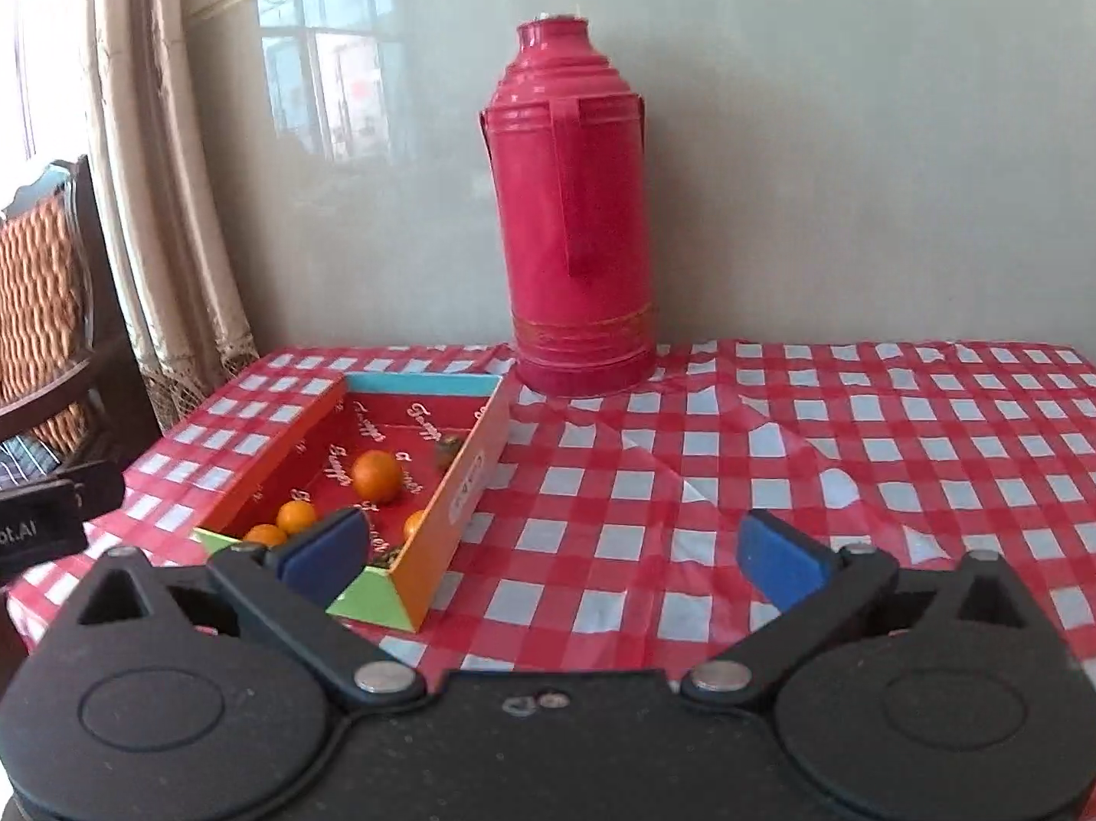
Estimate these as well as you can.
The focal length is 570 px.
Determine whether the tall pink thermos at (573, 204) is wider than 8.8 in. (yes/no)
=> No.
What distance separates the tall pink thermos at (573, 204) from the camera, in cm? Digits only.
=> 44.2
